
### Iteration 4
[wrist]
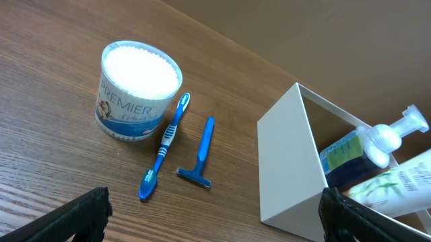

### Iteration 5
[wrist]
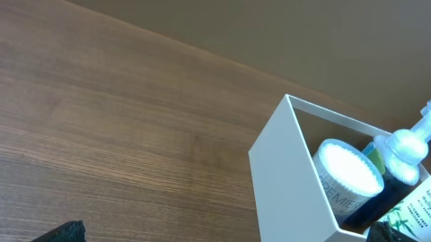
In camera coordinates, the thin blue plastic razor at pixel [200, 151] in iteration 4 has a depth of 28.7 cm.
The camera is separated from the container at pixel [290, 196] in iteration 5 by 26.7 cm.
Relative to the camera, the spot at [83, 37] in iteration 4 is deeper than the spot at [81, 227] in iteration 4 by 24.3 cm.
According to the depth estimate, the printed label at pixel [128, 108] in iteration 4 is 21.0 cm from the camera.
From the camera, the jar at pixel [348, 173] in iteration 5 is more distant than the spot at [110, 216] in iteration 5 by 5.1 cm.
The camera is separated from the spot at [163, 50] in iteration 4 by 40.0 cm.
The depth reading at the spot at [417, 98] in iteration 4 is 68.3 cm.
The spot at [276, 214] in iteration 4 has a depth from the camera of 24.7 cm.
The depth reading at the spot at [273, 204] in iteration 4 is 26.0 cm.
